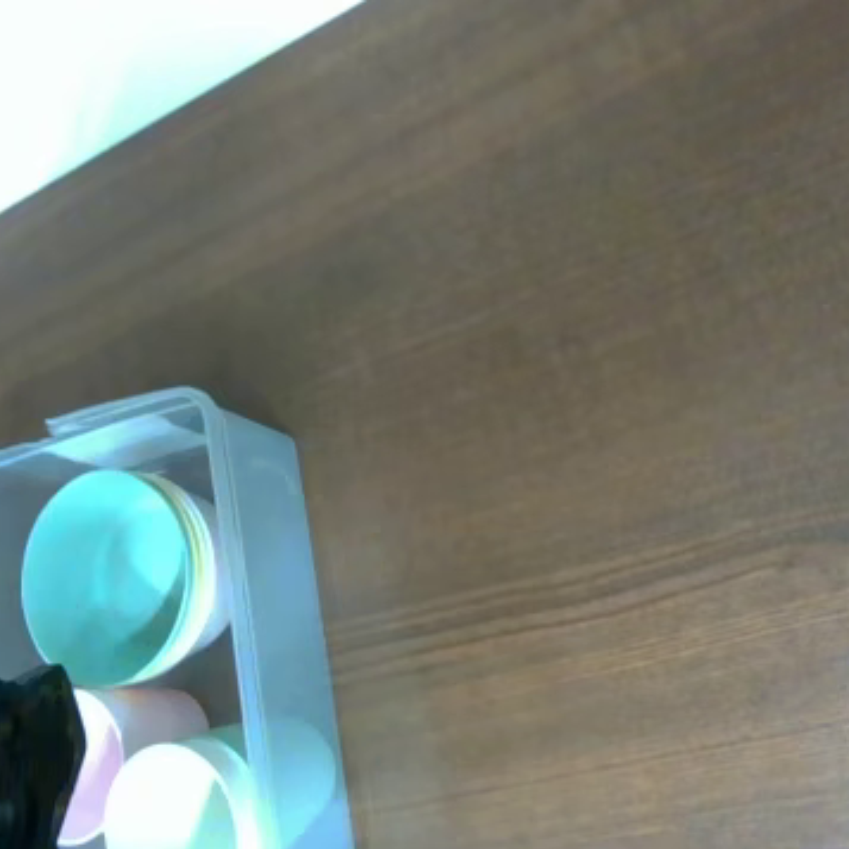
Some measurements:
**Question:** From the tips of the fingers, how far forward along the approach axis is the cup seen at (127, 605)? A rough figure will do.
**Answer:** 0.31 meters

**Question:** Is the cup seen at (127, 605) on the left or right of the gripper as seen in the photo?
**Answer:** left

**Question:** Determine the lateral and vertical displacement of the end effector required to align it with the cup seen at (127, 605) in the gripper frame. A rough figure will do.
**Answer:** left 0.20 meters and down 0.23 meters

